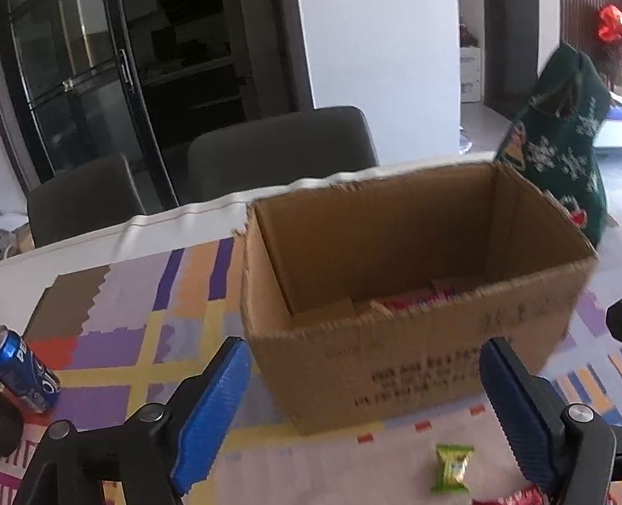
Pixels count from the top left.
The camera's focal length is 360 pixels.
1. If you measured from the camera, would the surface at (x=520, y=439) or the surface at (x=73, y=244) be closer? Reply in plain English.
Weighing the surface at (x=520, y=439) against the surface at (x=73, y=244) for camera distance, the nearer is the surface at (x=520, y=439).
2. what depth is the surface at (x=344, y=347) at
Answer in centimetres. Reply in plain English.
The distance from the camera to the surface at (x=344, y=347) is 19.4 cm.
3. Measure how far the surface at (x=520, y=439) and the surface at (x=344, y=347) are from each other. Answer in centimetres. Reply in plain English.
The segment joining the surface at (x=520, y=439) and the surface at (x=344, y=347) has a length of 12.9 cm.
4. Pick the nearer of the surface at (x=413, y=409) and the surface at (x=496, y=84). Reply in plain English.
Of the surface at (x=413, y=409) and the surface at (x=496, y=84), the lower depth value goes to the surface at (x=413, y=409).
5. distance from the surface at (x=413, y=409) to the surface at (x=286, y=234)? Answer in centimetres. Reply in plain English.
Measured in 3D, the distance from the surface at (x=413, y=409) to the surface at (x=286, y=234) is 18.7 cm.
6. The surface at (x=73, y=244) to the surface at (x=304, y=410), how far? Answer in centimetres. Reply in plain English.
The distance from the surface at (x=73, y=244) to the surface at (x=304, y=410) is 68.2 cm.
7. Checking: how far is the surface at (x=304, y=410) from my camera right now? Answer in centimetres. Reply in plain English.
Measured from the camera, the surface at (x=304, y=410) is 24.4 cm away.
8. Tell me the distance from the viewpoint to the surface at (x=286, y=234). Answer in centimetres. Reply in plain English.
The surface at (x=286, y=234) appears at a camera distance of 31.8 cm.
